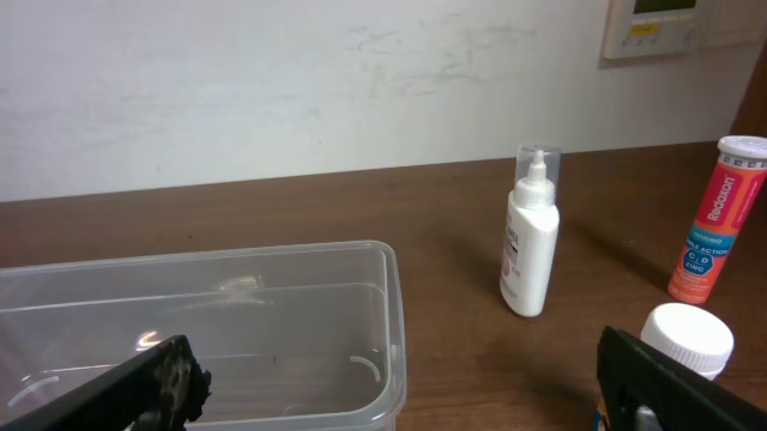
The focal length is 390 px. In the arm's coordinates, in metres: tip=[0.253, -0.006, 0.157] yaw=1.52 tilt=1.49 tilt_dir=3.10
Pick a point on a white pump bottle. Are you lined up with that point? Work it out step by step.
White pump bottle: at (531, 244)
Spot straight below the gripper: below the image
Gap right in the image ≈ 0.103 m
Gap up in the image ≈ 0.174 m
Image right, in the arm's axes = (cos(yaw), sin(yaw)) = (cos(1.52), sin(1.52)) = (0.051, 0.999)
Image up, in the arm's axes = (-sin(yaw), cos(yaw)) = (-0.999, 0.051)
Move = gap right × image right + gap up × image up = 0.103 × (0.051, 0.999) + 0.174 × (-0.999, 0.051) = (-0.169, 0.112) m
Target = tip + move = (0.253, -0.006) + (-0.169, 0.112) = (0.084, 0.106) m
Length of the move = √((-0.169)² + 0.112²) = 0.203 m
Lined up (within 0.02 m)? 0.203 ≥ 0.02, so no
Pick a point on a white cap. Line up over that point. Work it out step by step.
White cap: at (687, 339)
Spot straight below the gripper: below the image
Gap right in the image ≈ 0.125 m
Gap up in the image ≈ 0.052 m
Image right, in the arm's axes = (cos(yaw), sin(yaw)) = (cos(1.52), sin(1.52)) = (0.051, 0.999)
Image up, in the arm's axes = (-sin(yaw), cos(yaw)) = (-0.999, 0.051)
Move = gap right × image right + gap up × image up = 0.125 × (0.051, 0.999) + 0.052 × (-0.999, 0.051) = (-0.046, 0.128) m
Target = tip + move = (0.253, -0.006) + (-0.046, 0.128) = (0.207, 0.122) m
Length of the move = √((-0.046)² + 0.128²) = 0.136 m
Already lined up (within 0.02 m)? 0.136 ≥ 0.02, so no
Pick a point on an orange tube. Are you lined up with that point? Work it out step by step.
Orange tube: at (716, 222)
Spot straight below the gripper: below the image
Gap right in the image ≈ 0.243 m
Gap up in the image ≈ 0.186 m
Image right, in the arm's axes = (cos(yaw), sin(yaw)) = (cos(1.52), sin(1.52)) = (0.051, 0.999)
Image up, in the arm's axes = (-sin(yaw), cos(yaw)) = (-0.999, 0.051)
Move = gap right × image right + gap up × image up = 0.243 × (0.051, 0.999) + 0.186 × (-0.999, 0.051) = (-0.173, 0.252) m
Target = tip + move = (0.253, -0.006) + (-0.173, 0.252) = (0.080, 0.246) m
Length of the move = √((-0.173)² + 0.252²) = 0.306 m
Lined up (within 0.02 m)? 0.306 ≥ 0.02, so no
